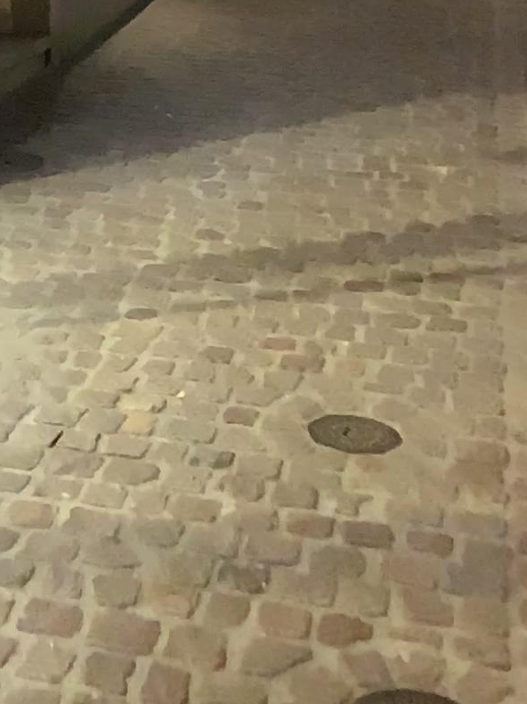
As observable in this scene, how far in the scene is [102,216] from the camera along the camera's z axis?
171 inches

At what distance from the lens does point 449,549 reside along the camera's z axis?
8.52 ft

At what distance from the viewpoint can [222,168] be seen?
4.88 m

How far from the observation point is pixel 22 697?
83.1 inches

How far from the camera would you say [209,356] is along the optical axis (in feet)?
10.9

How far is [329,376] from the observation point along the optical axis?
3.26m

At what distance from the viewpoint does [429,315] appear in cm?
362

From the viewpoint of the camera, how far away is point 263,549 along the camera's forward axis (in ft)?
8.38

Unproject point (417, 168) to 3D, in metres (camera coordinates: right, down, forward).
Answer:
(0.52, -0.63, 4.91)

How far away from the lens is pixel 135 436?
2.93 meters
